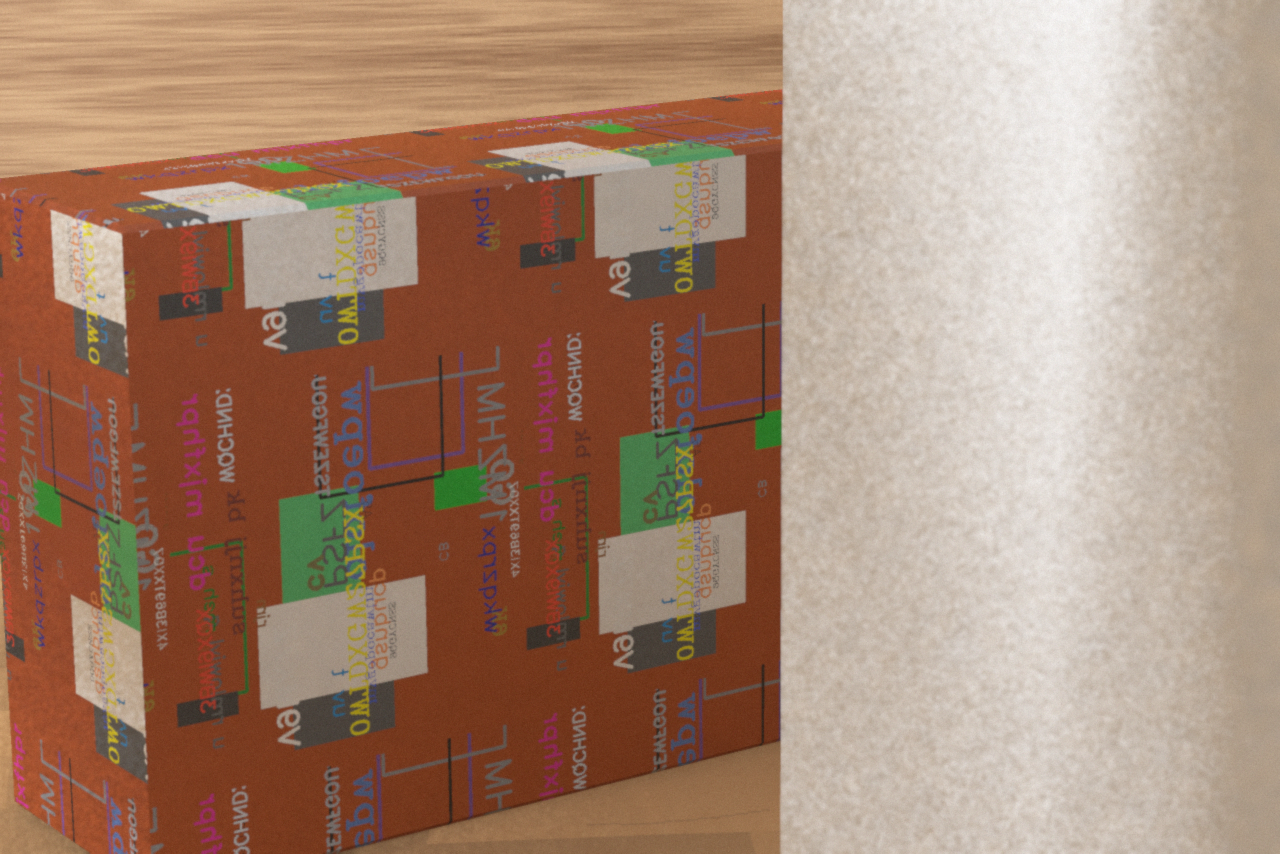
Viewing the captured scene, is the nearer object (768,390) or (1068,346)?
(1068,346)

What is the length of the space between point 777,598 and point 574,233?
65 millimetres

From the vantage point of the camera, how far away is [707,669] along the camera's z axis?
454 mm

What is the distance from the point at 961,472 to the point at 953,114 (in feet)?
0.092

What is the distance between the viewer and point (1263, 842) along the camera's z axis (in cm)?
23.8

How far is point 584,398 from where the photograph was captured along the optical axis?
1.418 ft

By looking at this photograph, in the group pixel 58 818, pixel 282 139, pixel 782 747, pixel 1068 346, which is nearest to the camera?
pixel 1068 346

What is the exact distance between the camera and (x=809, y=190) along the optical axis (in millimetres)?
264

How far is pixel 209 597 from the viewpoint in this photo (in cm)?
40.5

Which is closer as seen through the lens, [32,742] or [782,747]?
[782,747]

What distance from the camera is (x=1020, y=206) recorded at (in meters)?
0.247

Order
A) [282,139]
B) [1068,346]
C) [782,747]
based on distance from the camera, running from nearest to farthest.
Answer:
[1068,346] → [782,747] → [282,139]

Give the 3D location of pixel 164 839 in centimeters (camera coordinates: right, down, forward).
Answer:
(-5.9, 5.1, 40.9)

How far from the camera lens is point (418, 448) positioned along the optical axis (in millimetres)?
419

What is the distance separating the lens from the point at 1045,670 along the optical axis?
25.3 cm

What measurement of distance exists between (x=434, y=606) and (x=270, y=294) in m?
0.050

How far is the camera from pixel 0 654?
0.506 meters

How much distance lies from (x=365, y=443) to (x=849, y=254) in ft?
0.530

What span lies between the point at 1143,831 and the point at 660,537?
201 mm

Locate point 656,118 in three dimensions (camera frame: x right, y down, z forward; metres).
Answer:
(0.002, -0.044, 0.465)

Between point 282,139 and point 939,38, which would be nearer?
point 939,38

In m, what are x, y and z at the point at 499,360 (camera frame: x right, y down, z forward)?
(-0.018, -0.009, 0.423)

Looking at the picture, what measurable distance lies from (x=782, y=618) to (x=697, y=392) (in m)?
0.169
